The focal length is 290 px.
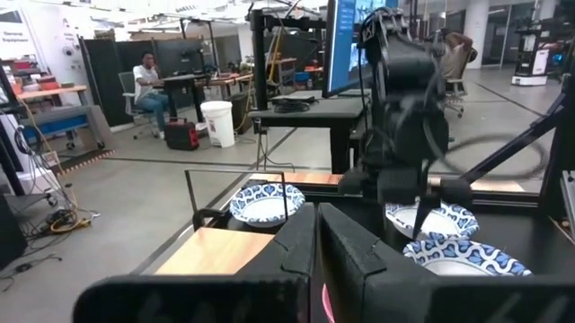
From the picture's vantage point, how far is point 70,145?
440.9 cm

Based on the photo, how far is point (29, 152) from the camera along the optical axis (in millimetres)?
2827

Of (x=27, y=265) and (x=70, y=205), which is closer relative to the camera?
(x=27, y=265)

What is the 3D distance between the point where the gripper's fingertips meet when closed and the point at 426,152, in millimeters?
287

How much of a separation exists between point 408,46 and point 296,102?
32.83 inches

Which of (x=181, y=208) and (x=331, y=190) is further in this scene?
(x=181, y=208)

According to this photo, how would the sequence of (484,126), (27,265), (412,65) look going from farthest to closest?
(484,126), (27,265), (412,65)

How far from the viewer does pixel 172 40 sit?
4.44 metres

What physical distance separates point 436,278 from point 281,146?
3836mm

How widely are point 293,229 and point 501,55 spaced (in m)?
6.15

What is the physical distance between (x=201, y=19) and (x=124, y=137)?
2460mm

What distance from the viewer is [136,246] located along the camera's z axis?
6.964 ft

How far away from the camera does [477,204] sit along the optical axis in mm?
663

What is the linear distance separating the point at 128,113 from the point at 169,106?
97.1 cm

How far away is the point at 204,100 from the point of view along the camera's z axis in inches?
194.14

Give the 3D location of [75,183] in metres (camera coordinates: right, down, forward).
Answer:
(-2.507, 0.225, 3.374)

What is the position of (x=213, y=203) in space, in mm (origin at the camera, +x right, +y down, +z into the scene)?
(-704, 358, 2677)

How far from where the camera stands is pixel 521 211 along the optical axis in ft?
2.09

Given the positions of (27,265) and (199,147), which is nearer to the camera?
(27,265)

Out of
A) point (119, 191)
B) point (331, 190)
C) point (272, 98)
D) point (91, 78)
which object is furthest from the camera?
point (91, 78)

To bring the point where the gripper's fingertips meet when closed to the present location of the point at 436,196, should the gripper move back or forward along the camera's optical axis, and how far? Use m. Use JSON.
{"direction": "forward", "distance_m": 0.299}

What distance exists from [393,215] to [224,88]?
4.74 metres

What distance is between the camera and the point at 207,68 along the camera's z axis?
4.82 m

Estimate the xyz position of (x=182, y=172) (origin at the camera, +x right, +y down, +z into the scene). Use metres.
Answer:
(-1.263, 0.099, 3.426)

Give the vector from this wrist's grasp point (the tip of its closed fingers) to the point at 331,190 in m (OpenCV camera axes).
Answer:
(0.105, 0.053, 0.689)

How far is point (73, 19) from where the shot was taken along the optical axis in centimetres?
464.0

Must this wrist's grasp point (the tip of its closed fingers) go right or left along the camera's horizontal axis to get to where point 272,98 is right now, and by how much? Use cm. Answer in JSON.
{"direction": "left", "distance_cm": 9.0}
